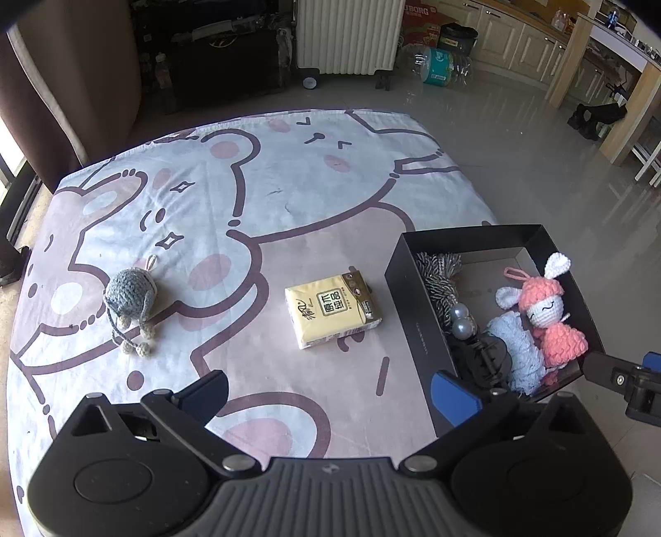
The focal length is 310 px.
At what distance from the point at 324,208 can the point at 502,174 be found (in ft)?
2.23

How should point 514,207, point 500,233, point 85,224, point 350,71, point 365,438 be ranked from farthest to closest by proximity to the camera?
point 350,71 → point 514,207 → point 85,224 → point 500,233 → point 365,438

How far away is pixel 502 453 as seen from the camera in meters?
0.06

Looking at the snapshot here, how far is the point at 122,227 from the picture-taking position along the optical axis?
1.116 ft

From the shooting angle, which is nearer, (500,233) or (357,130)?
(500,233)

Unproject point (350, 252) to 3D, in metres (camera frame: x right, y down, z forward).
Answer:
(0.023, -0.054, 0.333)

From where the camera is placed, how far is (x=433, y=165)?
42.9 cm

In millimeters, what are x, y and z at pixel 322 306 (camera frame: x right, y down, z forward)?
(-6, 4, 272)

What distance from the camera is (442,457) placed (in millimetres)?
62

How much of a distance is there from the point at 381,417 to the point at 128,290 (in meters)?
0.26

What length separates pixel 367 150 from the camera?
1.415ft

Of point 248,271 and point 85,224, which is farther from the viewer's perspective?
point 85,224

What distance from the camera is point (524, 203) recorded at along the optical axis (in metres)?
0.69

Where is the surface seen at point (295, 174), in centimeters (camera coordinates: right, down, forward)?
(-4.6, -17.3, 39.2)

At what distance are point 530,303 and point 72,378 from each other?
0.50 metres

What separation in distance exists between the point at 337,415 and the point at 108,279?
0.996 feet

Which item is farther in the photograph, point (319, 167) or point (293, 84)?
point (293, 84)

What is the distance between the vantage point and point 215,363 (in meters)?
0.27

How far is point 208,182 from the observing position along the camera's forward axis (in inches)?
14.92

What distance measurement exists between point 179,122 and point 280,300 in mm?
826

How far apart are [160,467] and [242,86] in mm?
1048

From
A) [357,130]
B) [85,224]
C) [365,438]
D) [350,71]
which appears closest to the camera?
[365,438]

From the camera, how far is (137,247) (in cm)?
32.4
